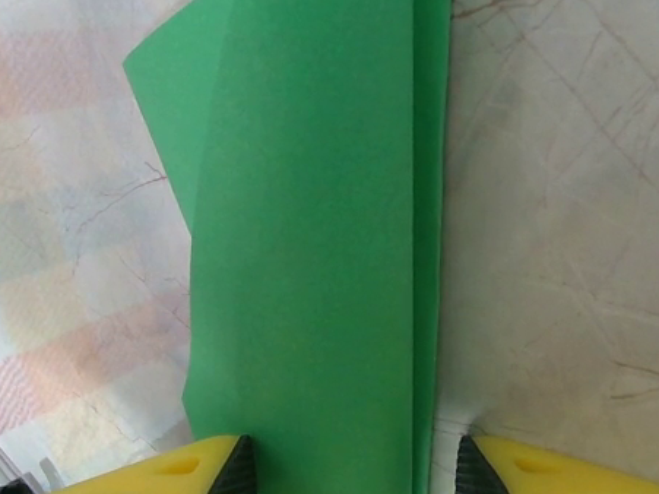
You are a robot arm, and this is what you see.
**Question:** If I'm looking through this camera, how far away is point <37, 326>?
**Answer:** Its depth is about 26.4 centimetres.

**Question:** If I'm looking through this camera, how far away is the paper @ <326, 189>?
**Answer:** Its depth is about 7.1 centimetres.

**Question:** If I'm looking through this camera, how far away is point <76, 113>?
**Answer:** Its depth is about 15.5 centimetres.

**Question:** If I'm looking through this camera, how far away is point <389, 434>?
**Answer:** Its depth is about 8.3 centimetres.

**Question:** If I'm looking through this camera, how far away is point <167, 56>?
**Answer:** Its depth is about 10.9 centimetres.

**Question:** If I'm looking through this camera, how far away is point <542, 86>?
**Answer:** Its depth is about 6.4 centimetres.

